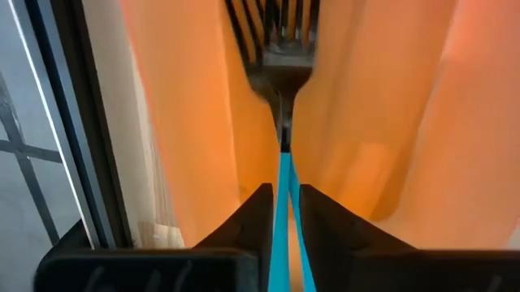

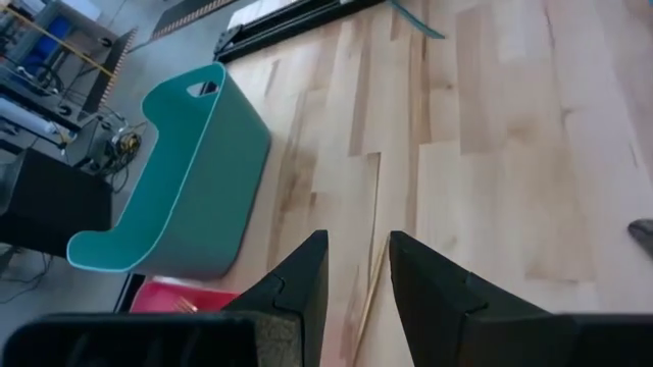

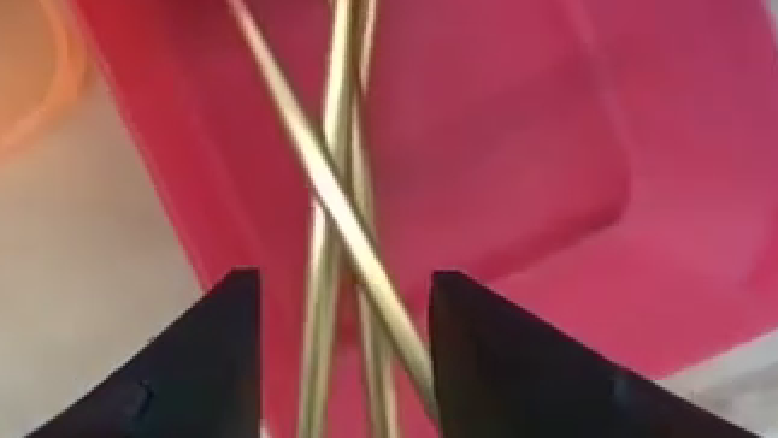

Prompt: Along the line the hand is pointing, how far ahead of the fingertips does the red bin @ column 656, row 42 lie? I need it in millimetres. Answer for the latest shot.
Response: I'd say 94 mm.

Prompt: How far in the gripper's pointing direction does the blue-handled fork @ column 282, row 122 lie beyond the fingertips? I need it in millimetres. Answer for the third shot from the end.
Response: That'd be 38 mm.

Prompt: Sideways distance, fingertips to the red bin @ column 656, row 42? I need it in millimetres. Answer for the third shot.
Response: Close to 83 mm to the right.

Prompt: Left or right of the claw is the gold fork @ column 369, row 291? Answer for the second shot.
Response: The answer is right.

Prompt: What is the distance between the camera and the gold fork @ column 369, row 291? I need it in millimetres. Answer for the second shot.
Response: Looks like 314 mm.

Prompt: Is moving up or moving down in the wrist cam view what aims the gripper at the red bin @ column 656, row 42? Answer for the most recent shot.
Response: I'd say up.

